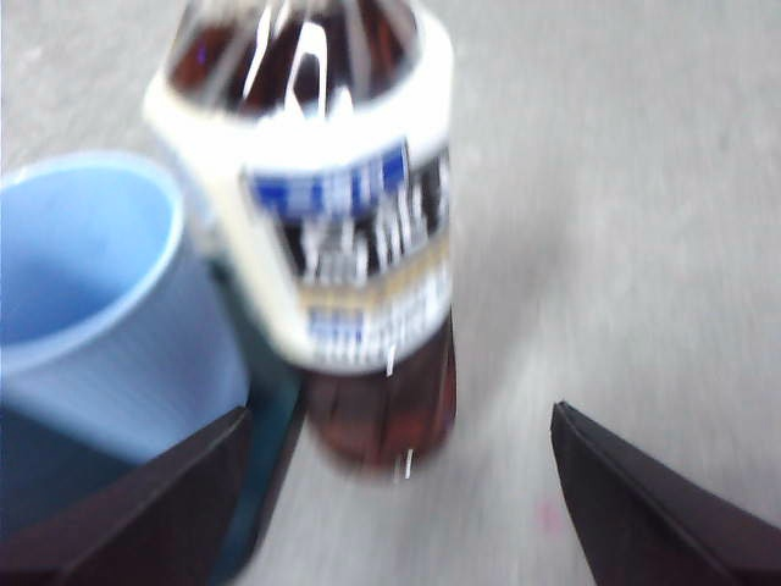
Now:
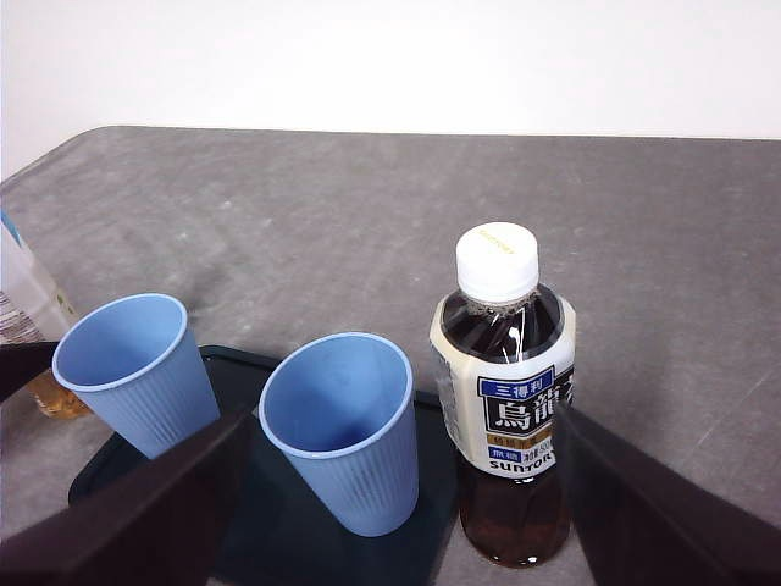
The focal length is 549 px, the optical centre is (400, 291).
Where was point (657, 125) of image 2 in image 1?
out of view
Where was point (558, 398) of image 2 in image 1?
[420, 210]
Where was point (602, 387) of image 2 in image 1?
[494, 234]
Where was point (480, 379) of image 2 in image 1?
[249, 173]
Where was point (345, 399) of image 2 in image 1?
[111, 273]
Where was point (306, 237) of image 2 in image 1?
[93, 67]
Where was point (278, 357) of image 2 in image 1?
hidden
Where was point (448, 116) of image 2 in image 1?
out of view
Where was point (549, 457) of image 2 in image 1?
[415, 324]
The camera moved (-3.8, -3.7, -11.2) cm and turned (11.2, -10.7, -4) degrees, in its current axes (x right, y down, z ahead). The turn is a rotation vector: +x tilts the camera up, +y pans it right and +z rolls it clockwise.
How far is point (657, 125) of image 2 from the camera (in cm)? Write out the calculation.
Match in image 1: out of view, so can't triangulate
Estimated depth ~ 63.2 cm
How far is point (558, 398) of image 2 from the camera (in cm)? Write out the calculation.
Match in image 1: (420, 210)
Lens distortion: small
Corrected for the turn = (420, 210) rotated by (-11.2, 10.7, 4) degrees = (526, 323)
Shift in y = 323 - 398 = -75 px
Pixels from centre = 323 - 291 = 32 px
Depth = (focal length * move down - pixels from centre * move ahead) / shift = (549 * (-3.7) - 32 * (-11.2)) / (-75) = (-2031.3 - (-358.4)) / (-75) = -1672.9 / (-75) = 22.3 cm
